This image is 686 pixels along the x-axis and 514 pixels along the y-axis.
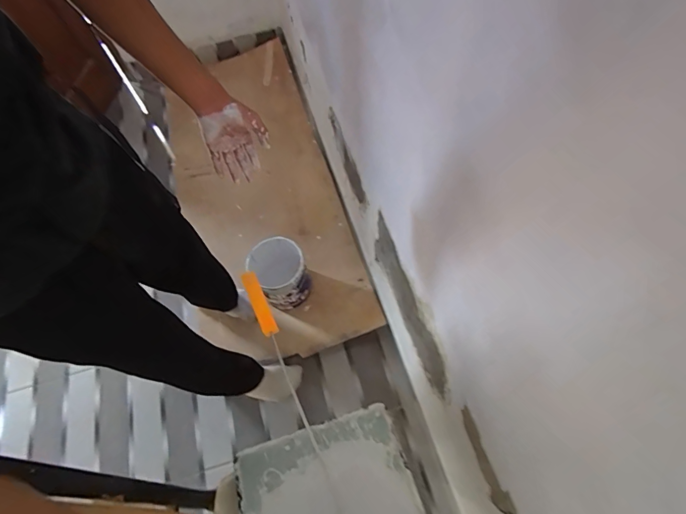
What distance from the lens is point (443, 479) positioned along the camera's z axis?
42.75 inches

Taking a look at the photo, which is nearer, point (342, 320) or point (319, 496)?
point (319, 496)

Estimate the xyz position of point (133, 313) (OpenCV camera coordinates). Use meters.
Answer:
(-0.362, 0.097, 0.677)

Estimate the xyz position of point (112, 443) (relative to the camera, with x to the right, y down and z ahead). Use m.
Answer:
(-0.728, 0.589, 1.238)

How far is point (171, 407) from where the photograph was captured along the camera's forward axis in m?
1.300

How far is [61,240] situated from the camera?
49.0cm

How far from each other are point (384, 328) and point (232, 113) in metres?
0.916

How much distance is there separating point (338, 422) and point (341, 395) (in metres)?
0.572

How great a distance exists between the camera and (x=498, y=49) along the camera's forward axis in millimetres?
315

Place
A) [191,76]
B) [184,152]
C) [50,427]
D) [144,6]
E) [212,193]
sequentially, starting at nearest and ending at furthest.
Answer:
1. [144,6]
2. [191,76]
3. [50,427]
4. [212,193]
5. [184,152]

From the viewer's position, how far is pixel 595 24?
0.752 ft

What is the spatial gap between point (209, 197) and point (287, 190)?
0.327 metres

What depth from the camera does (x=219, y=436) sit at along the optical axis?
1229mm

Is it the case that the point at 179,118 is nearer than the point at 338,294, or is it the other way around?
the point at 338,294

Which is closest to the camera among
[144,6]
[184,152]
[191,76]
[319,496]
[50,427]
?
[144,6]

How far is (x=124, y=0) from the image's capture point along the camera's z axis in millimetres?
452

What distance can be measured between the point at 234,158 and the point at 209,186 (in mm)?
1045

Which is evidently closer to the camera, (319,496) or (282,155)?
(319,496)

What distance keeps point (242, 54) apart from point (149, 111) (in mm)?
712

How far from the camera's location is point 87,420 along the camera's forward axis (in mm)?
1281

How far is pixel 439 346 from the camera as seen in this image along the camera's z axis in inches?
29.81

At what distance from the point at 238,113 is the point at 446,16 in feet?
1.210

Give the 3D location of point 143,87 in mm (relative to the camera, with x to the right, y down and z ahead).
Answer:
(-1086, -926, 2141)
